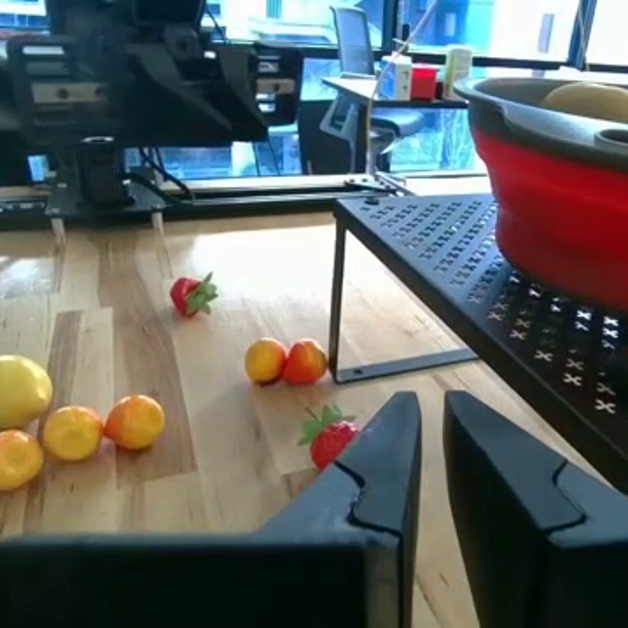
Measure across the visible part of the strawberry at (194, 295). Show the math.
True size: about 3.9 cm
Endpoints: (172, 300), (217, 292)
Size in pixels = sqrt((217 - 172)^2 + (300 - 292)^2) = 46 px
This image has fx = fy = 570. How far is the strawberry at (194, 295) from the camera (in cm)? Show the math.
Distance = focal length * true size / size in pixels = 570 * 3.9 / 46 = 48.3 cm
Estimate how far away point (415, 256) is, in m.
0.282
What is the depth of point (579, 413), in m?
0.174
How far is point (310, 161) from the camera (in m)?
3.468
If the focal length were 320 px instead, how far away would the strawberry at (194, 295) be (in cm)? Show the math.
Distance = focal length * true size / size in pixels = 320 * 3.9 / 46 = 27.1 cm
